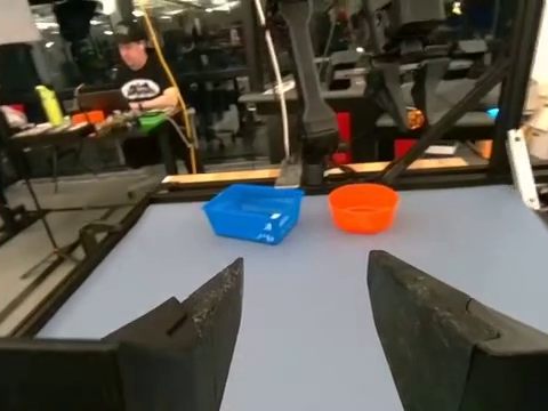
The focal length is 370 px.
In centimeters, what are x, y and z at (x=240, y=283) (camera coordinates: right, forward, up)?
(-0.9, 9.5, -2.0)

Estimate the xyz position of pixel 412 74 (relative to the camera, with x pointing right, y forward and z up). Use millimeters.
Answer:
(168, 452, 159)

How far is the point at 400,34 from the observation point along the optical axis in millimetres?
420

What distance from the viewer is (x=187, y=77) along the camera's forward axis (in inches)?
126.03

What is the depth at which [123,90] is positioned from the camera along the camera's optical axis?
7.655 ft

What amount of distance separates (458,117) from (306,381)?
571 mm

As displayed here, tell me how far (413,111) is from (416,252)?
221mm

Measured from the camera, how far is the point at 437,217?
64.3 cm

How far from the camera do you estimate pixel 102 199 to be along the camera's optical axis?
3.00m

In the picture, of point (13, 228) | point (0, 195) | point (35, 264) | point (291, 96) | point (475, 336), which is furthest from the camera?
point (13, 228)

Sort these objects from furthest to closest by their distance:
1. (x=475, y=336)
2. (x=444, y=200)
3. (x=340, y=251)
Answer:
1. (x=444, y=200)
2. (x=340, y=251)
3. (x=475, y=336)

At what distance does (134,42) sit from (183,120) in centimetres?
57.6

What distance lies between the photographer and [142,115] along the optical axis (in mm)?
2162

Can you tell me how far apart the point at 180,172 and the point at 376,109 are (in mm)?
1708

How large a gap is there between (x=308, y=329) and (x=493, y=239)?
1.106 feet

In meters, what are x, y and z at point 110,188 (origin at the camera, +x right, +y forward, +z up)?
(-1.436, 3.207, 0.145)

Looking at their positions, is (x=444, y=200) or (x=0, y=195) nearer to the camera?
(x=444, y=200)

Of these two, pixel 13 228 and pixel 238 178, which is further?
pixel 13 228

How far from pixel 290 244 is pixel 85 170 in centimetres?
360.5

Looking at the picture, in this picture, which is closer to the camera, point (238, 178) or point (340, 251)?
point (340, 251)

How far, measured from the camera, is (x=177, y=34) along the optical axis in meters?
3.04

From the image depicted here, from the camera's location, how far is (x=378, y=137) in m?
1.05

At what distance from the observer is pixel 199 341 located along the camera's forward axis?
0.201 feet
